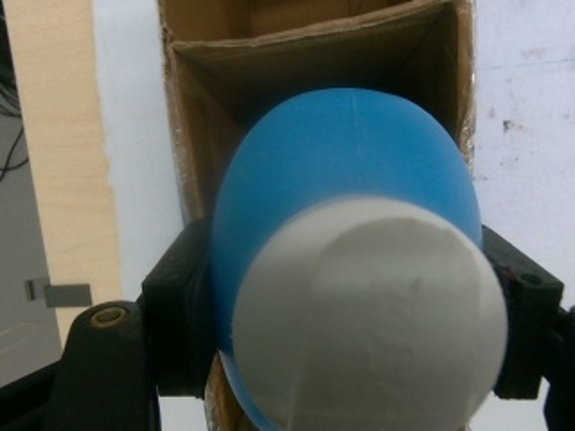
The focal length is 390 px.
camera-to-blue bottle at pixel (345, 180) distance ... 7.0 cm
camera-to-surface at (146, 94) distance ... 30.4 cm
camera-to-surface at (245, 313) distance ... 6.2 cm
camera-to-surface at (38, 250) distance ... 114.5 cm
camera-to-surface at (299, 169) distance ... 7.4 cm
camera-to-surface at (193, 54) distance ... 13.2 cm
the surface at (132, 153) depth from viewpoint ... 31.4 cm
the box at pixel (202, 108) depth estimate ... 14.9 cm
